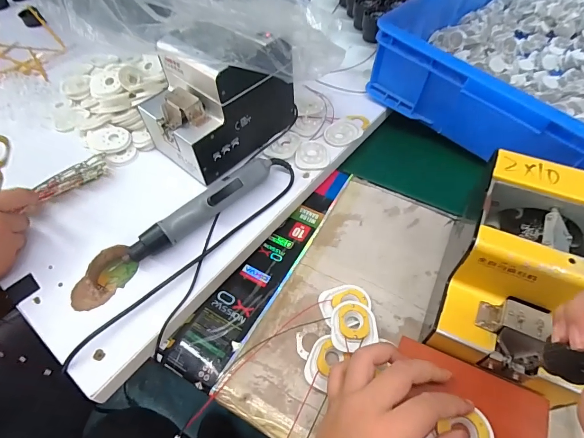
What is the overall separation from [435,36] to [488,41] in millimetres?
94

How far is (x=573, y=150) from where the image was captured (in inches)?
16.79

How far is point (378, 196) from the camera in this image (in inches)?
19.66

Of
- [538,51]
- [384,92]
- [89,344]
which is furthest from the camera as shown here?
[538,51]

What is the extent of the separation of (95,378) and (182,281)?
0.125 m

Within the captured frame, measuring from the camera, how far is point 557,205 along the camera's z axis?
0.321 meters

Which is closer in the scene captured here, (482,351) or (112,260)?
(482,351)

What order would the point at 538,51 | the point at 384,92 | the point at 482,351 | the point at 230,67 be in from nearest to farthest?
the point at 482,351, the point at 230,67, the point at 384,92, the point at 538,51

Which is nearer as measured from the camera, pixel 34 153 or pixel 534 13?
pixel 34 153

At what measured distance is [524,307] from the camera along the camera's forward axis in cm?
29.7

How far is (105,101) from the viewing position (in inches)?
22.78

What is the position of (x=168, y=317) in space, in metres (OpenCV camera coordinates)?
(-0.136, 0.108, 0.384)

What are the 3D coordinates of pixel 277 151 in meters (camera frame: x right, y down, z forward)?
(-0.022, -0.100, 0.521)

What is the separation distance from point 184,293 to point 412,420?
26.1 centimetres

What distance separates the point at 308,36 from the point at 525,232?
0.329m

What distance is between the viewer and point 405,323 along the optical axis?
39.8 cm

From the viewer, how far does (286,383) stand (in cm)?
36.8

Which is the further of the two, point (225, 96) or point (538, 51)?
point (538, 51)

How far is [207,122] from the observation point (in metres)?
0.447

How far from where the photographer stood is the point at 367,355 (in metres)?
0.315

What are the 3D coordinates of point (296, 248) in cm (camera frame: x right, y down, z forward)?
(0.7, 3.9, 46.4)

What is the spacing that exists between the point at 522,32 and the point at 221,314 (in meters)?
0.774

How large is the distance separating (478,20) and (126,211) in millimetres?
709
